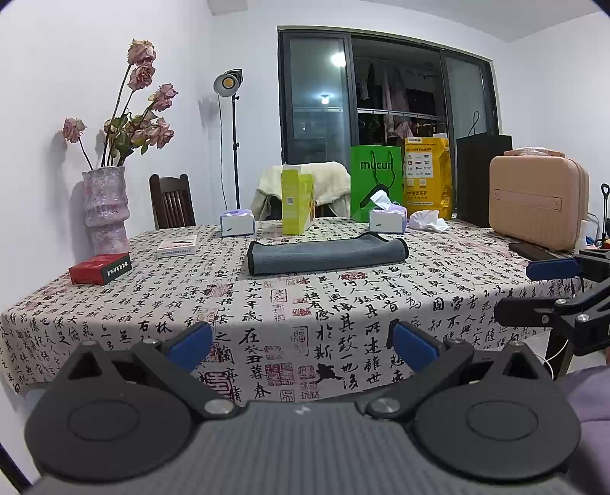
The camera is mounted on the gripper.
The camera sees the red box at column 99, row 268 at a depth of 43.8 cm.
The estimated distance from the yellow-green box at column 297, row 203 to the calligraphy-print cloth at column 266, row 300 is 44.9 cm.
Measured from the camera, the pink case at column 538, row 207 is 53.9 cm away.
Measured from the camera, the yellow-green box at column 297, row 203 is 78.5 cm away.
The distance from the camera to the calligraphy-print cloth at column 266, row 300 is 38.6 cm.
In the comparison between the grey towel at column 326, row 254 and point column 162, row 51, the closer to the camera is the grey towel at column 326, row 254.
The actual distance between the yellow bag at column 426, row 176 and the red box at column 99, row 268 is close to 102.7 cm.
